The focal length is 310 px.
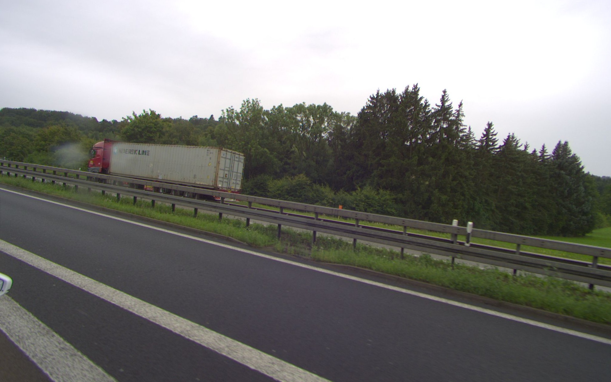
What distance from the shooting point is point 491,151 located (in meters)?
49.9

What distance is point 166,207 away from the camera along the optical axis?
45.0ft

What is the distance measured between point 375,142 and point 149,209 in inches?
1634

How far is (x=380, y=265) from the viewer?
7.57 m

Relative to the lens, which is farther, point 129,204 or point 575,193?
point 575,193

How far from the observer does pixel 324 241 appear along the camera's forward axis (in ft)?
33.6

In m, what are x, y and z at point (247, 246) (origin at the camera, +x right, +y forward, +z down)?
(-1.76, 9.26, 1.34)

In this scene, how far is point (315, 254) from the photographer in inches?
324

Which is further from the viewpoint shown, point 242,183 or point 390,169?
point 390,169

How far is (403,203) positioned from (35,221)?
146 feet

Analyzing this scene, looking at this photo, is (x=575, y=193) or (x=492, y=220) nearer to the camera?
(x=492, y=220)

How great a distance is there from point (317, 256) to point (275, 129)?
46678mm

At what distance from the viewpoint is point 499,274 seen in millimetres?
6888

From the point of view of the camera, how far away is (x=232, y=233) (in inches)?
393

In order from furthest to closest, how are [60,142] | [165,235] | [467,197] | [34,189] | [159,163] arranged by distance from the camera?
[60,142] > [467,197] > [159,163] > [34,189] > [165,235]

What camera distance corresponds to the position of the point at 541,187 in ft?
174

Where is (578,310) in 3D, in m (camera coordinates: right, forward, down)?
(5.02, 5.80, 1.97)

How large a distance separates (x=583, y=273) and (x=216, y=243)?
8.44 m

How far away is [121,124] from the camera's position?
1708 inches

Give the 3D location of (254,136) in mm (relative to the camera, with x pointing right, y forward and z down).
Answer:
(-8413, 50607, -9854)

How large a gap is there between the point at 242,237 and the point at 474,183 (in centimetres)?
4248

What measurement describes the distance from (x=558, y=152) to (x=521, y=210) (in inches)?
670

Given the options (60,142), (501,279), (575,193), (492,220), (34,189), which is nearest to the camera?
(501,279)
